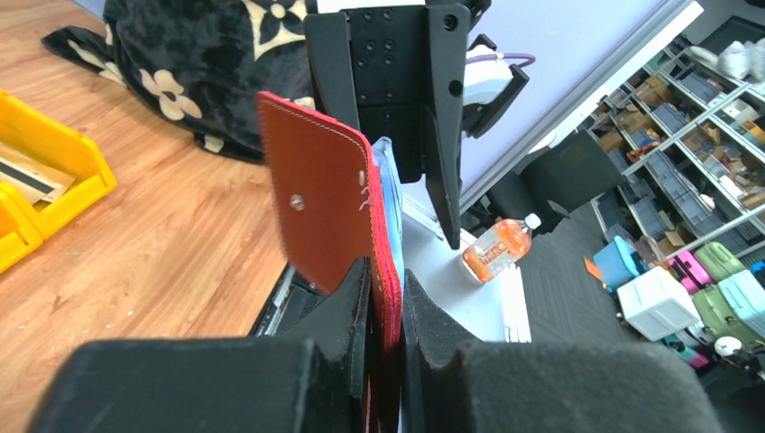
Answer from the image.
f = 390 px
Tell me if the orange bottle at (501,247) would slide into a 220 millimetres opening without touching the sides.
=> Yes.
Please tell me how long the orange bottle at (501,247) is. Report lengths in mm.
=> 201
What's the range from the camera to the orange bottle at (501,247), in mm?
=> 889
How far is the orange bottle at (501,247) from the red cover at (325,173), in mm?
=> 782
